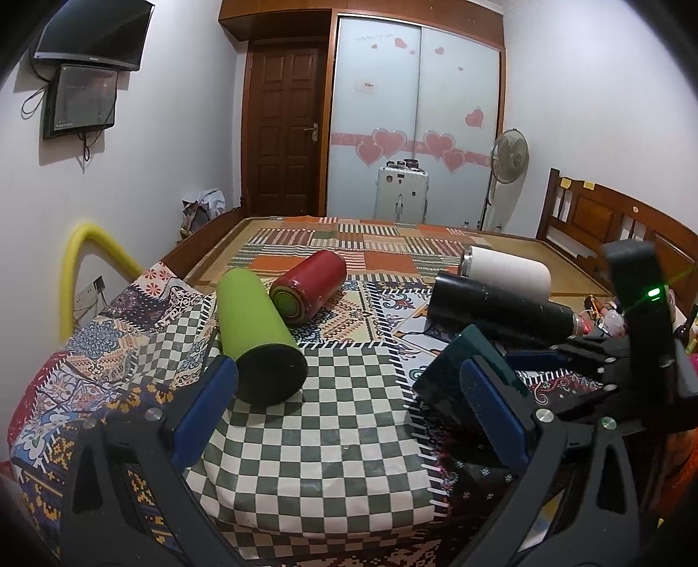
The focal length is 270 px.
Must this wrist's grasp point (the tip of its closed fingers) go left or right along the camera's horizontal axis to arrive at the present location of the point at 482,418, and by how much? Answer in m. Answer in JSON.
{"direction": "right", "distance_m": 0.052}

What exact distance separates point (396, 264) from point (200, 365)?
80.7 centimetres

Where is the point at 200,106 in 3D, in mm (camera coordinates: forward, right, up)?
(1553, -1192, 1391)

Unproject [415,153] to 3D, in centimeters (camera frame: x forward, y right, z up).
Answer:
(201.8, 55.1, 106.5)

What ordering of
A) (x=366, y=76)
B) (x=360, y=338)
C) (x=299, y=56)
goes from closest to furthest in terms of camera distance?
(x=360, y=338) → (x=366, y=76) → (x=299, y=56)

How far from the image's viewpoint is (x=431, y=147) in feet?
6.509

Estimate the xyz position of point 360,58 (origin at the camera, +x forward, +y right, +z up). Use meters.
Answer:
(1.620, 0.089, 1.805)

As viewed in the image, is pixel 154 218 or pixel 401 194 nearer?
pixel 154 218

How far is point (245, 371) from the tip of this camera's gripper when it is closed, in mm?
96

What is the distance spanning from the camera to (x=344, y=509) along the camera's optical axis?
128 millimetres

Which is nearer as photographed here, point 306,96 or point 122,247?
point 122,247

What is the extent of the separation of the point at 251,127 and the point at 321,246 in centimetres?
217.6

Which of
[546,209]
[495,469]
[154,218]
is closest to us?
[495,469]

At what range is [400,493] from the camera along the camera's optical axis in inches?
5.42

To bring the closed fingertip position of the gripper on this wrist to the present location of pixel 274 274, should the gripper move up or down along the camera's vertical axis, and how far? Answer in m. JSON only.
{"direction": "up", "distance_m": 0.056}

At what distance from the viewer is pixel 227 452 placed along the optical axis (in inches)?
6.11

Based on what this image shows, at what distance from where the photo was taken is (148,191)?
3.903 ft

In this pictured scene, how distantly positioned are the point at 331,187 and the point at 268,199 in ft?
3.115

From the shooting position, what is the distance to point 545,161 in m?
1.398

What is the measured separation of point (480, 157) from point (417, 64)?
99.1 cm

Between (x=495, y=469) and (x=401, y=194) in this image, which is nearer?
(x=495, y=469)

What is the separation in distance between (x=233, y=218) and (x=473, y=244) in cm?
119.6

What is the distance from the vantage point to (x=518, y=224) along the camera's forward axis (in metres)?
1.828

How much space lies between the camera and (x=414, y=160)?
6.092 feet

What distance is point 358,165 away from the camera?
2.075 metres

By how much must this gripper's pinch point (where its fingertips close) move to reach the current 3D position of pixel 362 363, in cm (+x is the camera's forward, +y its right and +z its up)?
(13.0, 1.3, -4.8)

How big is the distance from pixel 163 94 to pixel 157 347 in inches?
67.97
